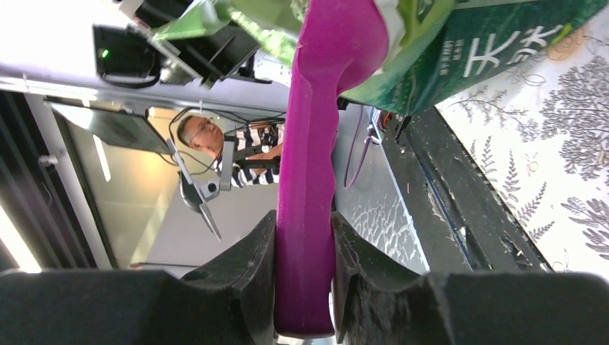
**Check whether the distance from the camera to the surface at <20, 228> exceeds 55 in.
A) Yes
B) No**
A)

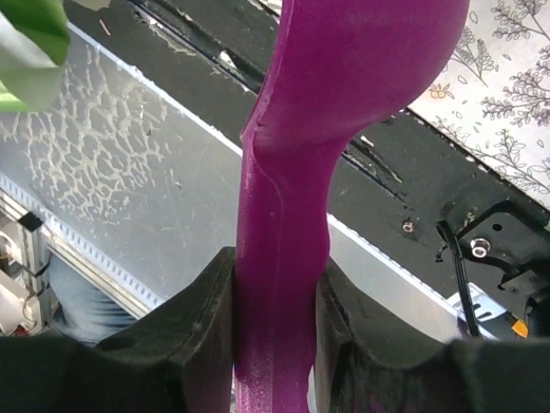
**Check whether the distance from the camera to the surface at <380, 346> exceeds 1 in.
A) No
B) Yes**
B)

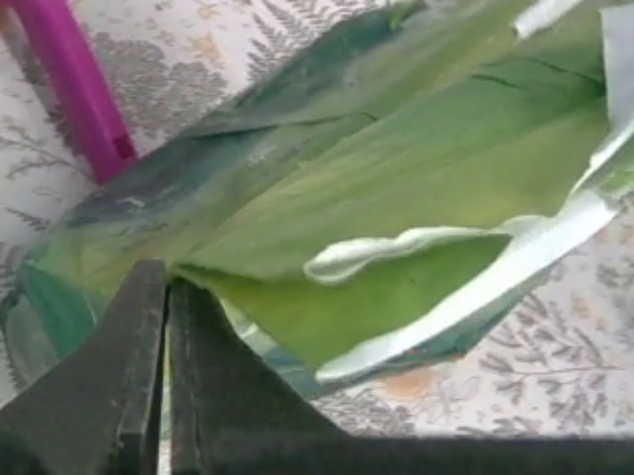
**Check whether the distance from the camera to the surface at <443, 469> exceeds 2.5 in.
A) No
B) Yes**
A)

